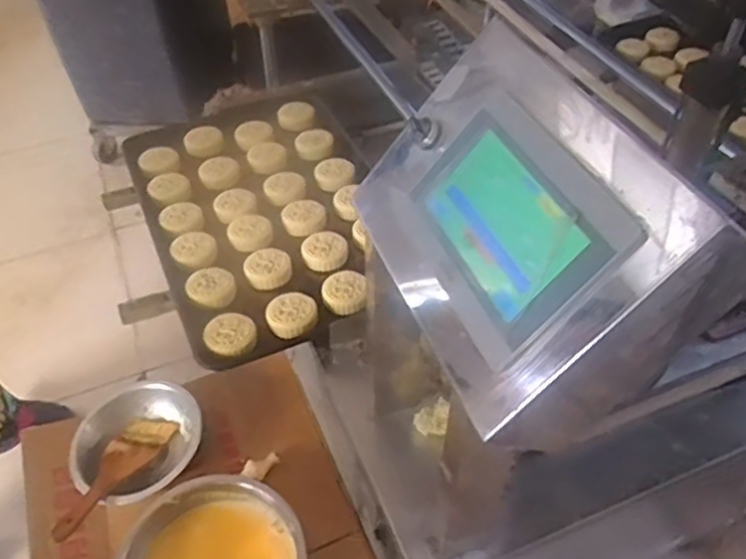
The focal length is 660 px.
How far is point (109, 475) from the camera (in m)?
0.901
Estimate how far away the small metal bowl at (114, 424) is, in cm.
95.9
